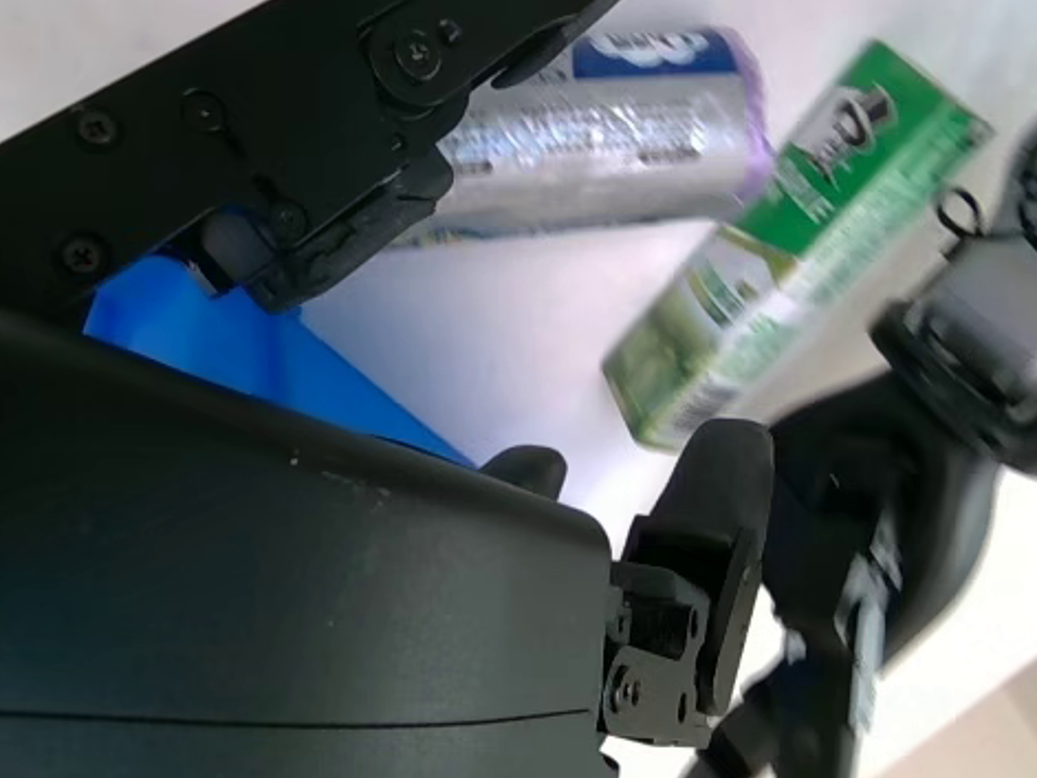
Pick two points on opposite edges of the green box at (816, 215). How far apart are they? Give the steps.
Real size ~ 14.4 cm
Opposite edges: (628, 426), (933, 84)
Size in the image = sqrt((933 - 628)**2 + (426 - 84)**2) = 458 px
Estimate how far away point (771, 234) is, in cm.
25.4
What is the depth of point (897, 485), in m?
0.26
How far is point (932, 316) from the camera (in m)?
0.25
